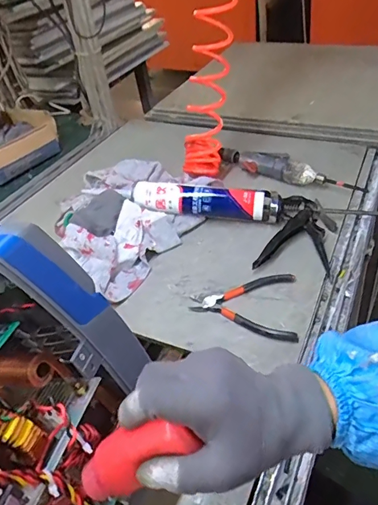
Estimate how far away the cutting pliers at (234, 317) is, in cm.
58.6
